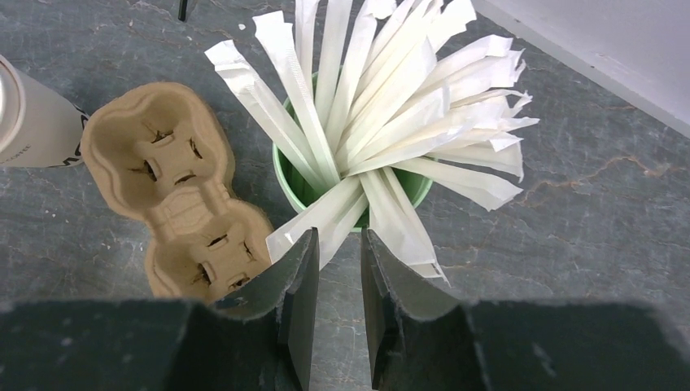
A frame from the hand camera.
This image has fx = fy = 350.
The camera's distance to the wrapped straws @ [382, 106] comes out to 17.8 cm.
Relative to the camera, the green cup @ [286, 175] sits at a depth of 22.1 cm.
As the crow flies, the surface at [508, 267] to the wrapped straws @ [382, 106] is 29.6 cm.
